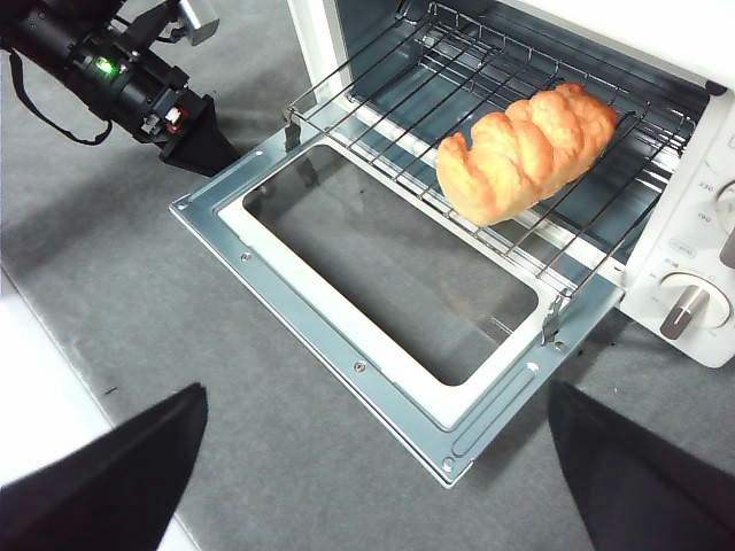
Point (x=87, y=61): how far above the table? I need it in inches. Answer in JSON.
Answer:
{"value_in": 5}
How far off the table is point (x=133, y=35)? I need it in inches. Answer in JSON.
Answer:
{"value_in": 5}
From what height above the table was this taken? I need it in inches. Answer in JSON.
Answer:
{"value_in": 14}
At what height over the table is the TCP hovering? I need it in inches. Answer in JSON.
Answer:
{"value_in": 9}
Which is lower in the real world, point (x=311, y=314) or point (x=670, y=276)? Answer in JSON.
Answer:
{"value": "point (x=311, y=314)"}
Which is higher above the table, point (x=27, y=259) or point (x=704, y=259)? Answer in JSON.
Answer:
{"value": "point (x=704, y=259)"}
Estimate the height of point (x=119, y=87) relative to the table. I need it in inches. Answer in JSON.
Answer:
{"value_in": 5}
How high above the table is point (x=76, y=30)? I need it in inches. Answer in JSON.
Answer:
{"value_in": 6}
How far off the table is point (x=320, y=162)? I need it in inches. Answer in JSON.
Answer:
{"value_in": 0}
